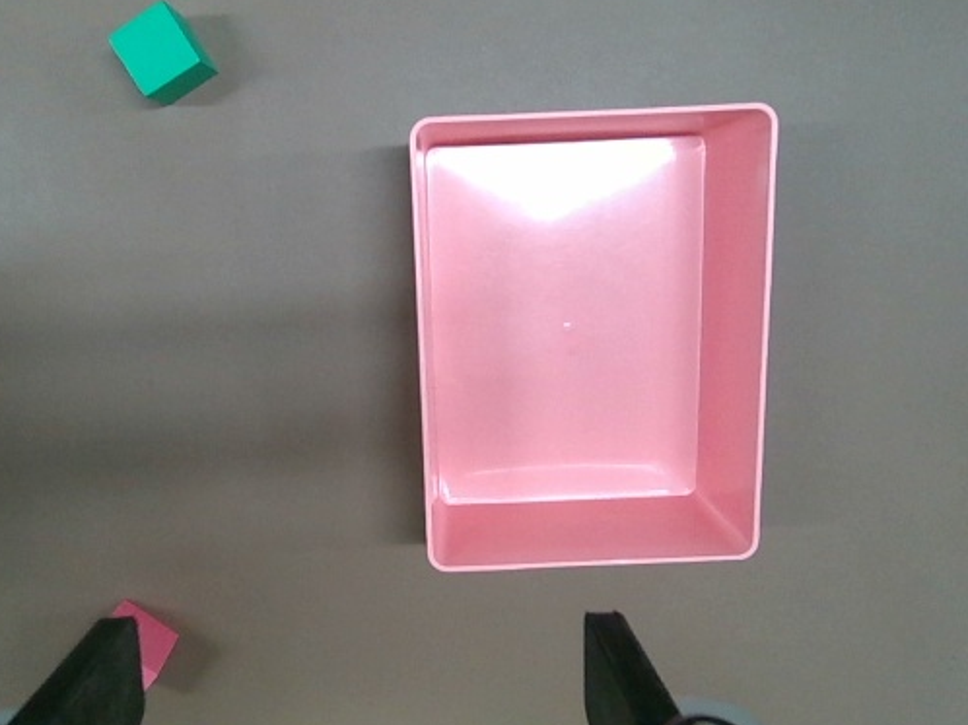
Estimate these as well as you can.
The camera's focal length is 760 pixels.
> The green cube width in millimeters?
54 mm.
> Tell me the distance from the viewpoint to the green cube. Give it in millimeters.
528 mm.
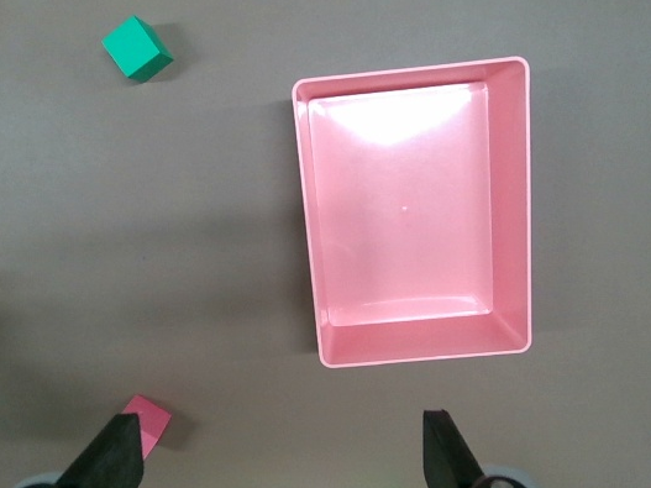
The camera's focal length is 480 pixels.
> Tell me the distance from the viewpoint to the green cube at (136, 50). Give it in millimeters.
532 mm.
